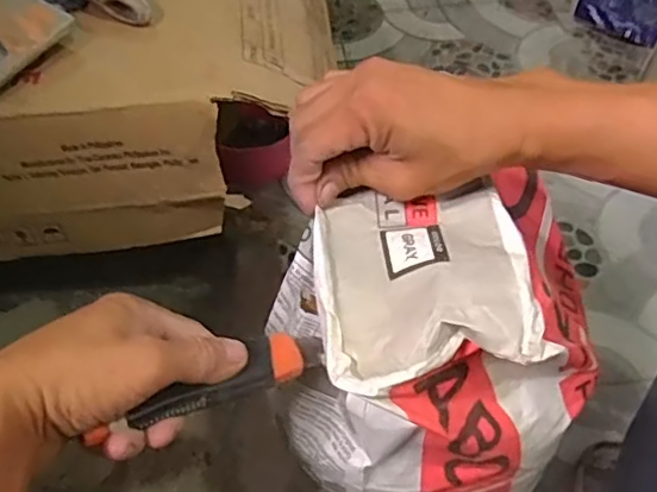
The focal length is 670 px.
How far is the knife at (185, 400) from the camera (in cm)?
36.5
